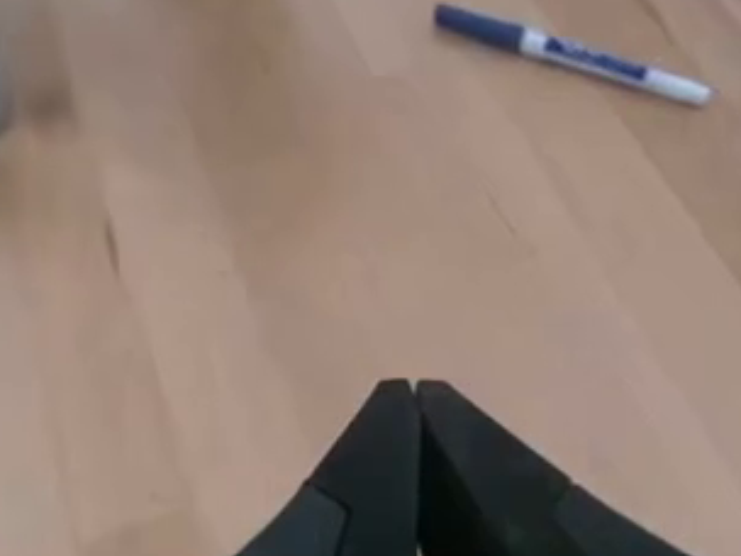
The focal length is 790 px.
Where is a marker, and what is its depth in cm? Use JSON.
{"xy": [571, 52], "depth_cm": 38.9}
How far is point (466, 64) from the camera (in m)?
0.402
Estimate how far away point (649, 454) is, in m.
0.298
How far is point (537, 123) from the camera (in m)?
0.379
